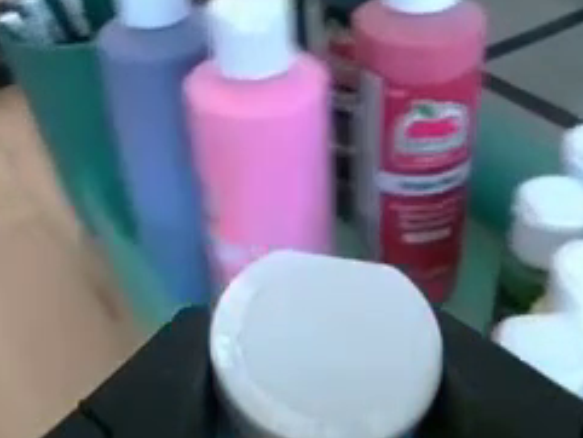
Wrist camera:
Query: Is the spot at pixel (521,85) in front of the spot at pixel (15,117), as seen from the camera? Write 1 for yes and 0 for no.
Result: 0
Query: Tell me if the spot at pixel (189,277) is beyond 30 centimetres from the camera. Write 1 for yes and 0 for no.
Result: 1
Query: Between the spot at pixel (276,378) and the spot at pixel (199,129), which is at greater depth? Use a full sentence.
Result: Checking the spot at pixel (276,378) against the spot at pixel (199,129), the farther from the camera turns out to be the spot at pixel (199,129).
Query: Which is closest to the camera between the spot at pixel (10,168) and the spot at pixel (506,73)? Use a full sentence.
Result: Of the spot at pixel (10,168) and the spot at pixel (506,73), the one in front from the camera's view is the spot at pixel (10,168).
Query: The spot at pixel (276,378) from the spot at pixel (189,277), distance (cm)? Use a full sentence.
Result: The real-world distance between the spot at pixel (276,378) and the spot at pixel (189,277) is approximately 27.2 centimetres.
